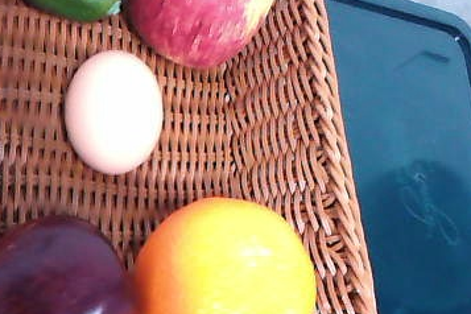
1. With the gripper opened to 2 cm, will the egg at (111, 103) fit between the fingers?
no
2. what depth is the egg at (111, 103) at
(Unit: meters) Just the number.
0.263
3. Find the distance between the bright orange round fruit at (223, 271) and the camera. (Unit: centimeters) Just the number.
23.3
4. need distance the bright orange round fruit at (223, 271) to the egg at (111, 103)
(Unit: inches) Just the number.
3.6
